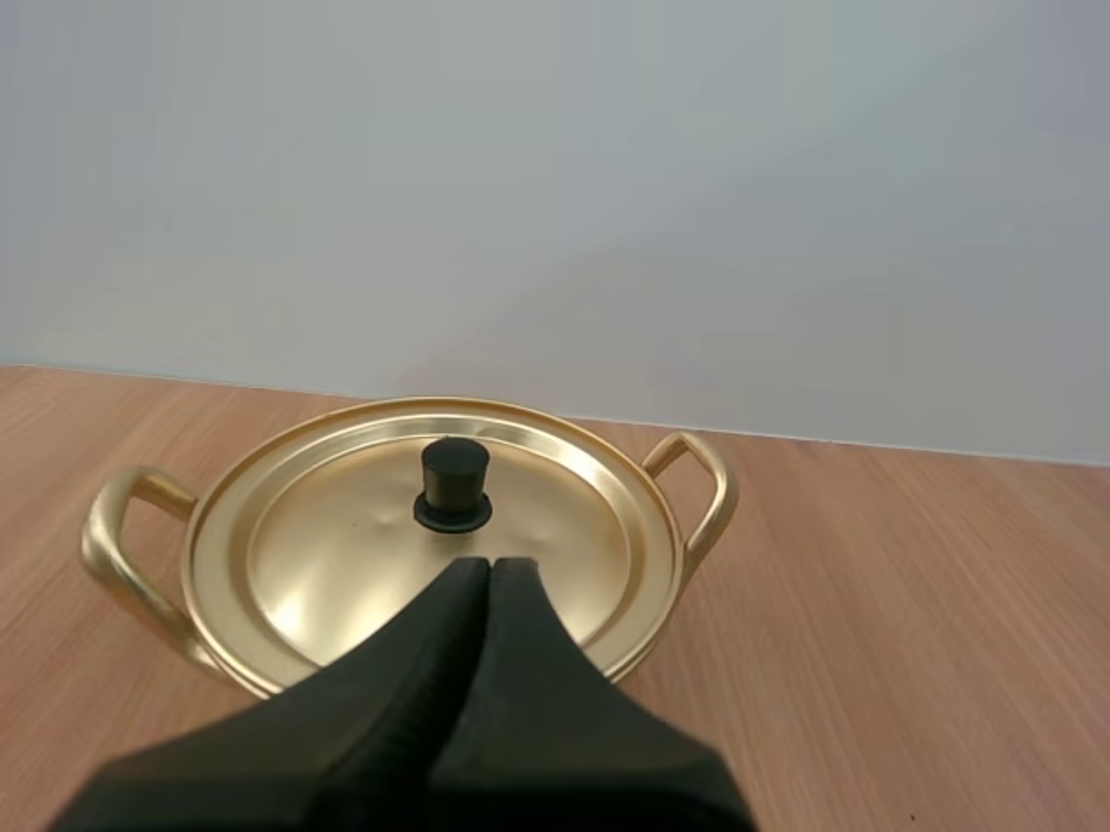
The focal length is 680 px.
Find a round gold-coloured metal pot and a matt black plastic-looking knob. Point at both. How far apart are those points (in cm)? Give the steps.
Round gold-coloured metal pot: at (106, 541), depth ≈ 18.5 cm
Matt black plastic-looking knob: at (455, 484), depth ≈ 22.4 cm
Gap in the image plane ≈ 9.1 cm
Depth gap = 22.4 - 18.5 = 3.9 cm
Straight-line distance = √(gap in the image plane² + depth gap²) = √(9.1² + 3.9²) = 9.9 cm
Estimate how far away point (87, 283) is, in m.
0.401
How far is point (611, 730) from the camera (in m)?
0.061
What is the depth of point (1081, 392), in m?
0.446
